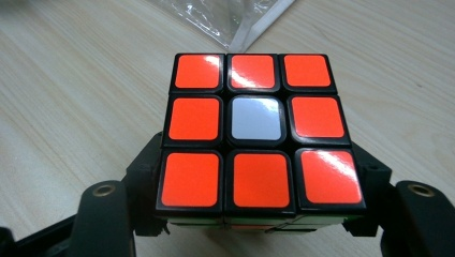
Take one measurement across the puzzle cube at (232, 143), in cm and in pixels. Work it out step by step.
Physical size ≈ 5.4 cm
Edge pixels: (162, 143), (350, 143)
Size in pixels = 350 - 162 = 188 px
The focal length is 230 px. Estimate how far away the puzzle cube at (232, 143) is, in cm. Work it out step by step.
Distance = focal length · physical size / size in pixels = 230 · 5.4 / 188 = 6.6 cm
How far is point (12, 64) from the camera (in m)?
0.16
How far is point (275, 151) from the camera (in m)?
0.07
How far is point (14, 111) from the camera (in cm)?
14.7
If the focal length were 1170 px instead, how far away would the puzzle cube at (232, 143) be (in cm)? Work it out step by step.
Distance = focal length · physical size / size in pixels = 1170 · 5.4 / 188 = 33.6 cm
